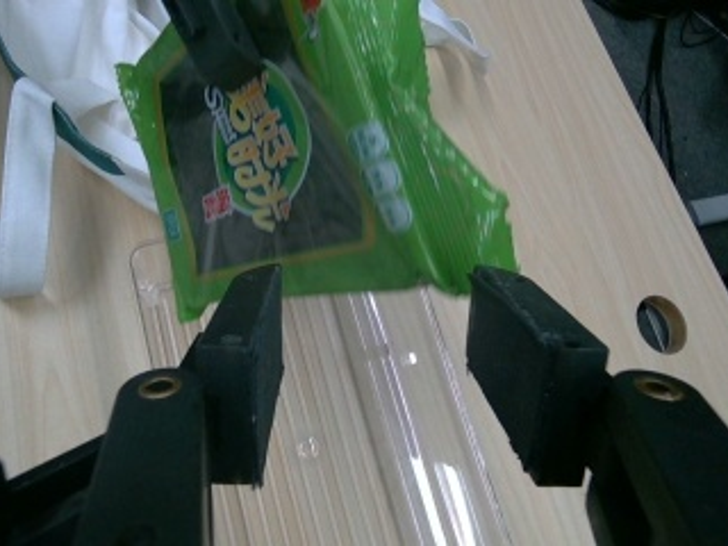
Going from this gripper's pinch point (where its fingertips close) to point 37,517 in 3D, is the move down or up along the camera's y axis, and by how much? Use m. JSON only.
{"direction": "down", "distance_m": 0.024}

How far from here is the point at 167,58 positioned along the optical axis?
0.592ft

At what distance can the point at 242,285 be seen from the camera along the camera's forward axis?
0.09 m

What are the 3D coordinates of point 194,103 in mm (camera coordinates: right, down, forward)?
(-62, -62, 176)

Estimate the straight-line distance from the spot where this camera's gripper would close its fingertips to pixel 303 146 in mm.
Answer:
60

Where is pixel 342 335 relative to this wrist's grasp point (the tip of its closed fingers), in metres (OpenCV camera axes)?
(-0.017, 0.035, 0.230)

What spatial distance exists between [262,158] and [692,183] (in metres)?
1.48

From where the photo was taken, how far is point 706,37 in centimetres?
151.1

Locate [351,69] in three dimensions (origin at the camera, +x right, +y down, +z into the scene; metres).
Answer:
(-0.003, -0.050, 0.122)

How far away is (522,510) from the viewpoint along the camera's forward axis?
343mm

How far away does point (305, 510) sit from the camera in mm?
304

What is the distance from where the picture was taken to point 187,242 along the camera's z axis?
0.19 meters

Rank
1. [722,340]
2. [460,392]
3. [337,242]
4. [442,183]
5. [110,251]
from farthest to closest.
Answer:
[722,340] → [460,392] → [110,251] → [337,242] → [442,183]

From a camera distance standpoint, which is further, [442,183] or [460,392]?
[460,392]

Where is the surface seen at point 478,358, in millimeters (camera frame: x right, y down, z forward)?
(22, 17, 98)

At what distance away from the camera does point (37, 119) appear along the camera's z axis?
249 mm

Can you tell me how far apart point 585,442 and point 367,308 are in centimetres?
27.7

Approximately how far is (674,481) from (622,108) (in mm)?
507

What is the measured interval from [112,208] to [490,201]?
28.7 cm

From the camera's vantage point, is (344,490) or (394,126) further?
(344,490)

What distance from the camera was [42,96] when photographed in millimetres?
241

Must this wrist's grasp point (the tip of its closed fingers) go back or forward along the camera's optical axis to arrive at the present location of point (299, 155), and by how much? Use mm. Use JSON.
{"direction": "forward", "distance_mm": 35}

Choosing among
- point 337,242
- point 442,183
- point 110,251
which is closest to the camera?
point 442,183

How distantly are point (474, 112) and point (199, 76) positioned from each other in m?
0.31

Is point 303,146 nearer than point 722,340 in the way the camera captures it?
Yes

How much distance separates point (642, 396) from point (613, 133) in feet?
1.53

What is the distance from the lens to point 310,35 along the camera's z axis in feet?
0.42
